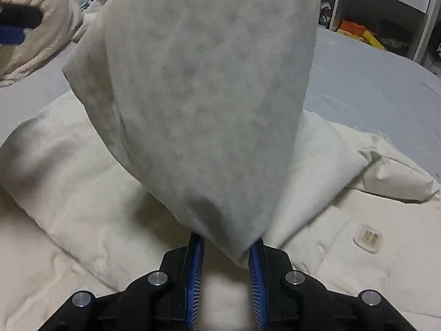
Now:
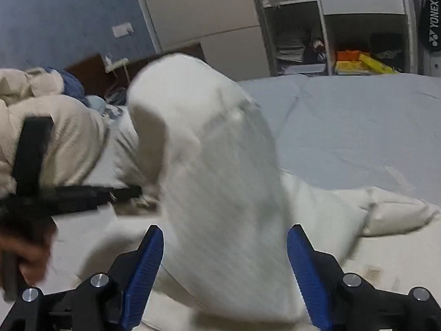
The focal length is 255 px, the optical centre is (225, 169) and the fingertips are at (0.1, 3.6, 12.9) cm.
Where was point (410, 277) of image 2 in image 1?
[406, 256]
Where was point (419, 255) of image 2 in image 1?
[417, 233]
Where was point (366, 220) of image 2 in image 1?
[363, 172]
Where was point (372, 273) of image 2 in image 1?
[371, 237]
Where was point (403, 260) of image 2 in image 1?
[400, 233]
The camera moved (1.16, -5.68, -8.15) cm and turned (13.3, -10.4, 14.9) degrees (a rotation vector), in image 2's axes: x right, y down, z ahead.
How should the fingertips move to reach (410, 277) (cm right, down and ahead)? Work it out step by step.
In image 1: (406, 256)
Lens distortion: significant, but it mostly cancels in the depth
Corrected for the turn = (406, 256) rotated by (-13.3, 10.4, -14.9) degrees = (544, 278)
Shift in x = 544 - 410 = 134 px
Pixels from centre = 544 - 225 = 319 px
Depth = (focal length * move right - pixels from centre * move ahead) / shift = (255 * 1.16 - 319 * (-8.15)) / 134 = (295.8 - (-2599.85)) / 134 = 2895.65 / 134 = 21.6 cm
Right of the camera: about 21.4 cm
Down from the camera: about 12.5 cm
Offset = (right, down, depth) - fingertips = (21.4, 12.5, 21.6) - (0.1, 3.6, 12.9) = (21.3, 8.9, 8.7) cm
Between the fingers? no
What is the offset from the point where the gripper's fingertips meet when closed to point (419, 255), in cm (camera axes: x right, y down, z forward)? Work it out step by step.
In image 1: (417, 233)
Lens distortion: significant, but it mostly cancels in the depth
Corrected for the turn = (417, 233) rotated by (-13.3, 10.4, -14.9) degrees = (544, 245)
Shift in x = 544 - 419 = 125 px
Pixels from centre = 544 - 225 = 319 px
Depth = (focal length * move right - pixels from centre * move ahead) / shift = (255 * 1.16 - 319 * (-8.15)) / 125 = (295.8 - (-2599.85)) / 125 = 2895.65 / 125 = 23.2 cm
Right of the camera: about 24.0 cm
Down from the camera: about 10.7 cm
Offset = (right, down, depth) - fingertips = (24.0, 10.7, 23.2) - (0.1, 3.6, 12.9) = (23.9, 7.1, 10.3) cm
Between the fingers? no
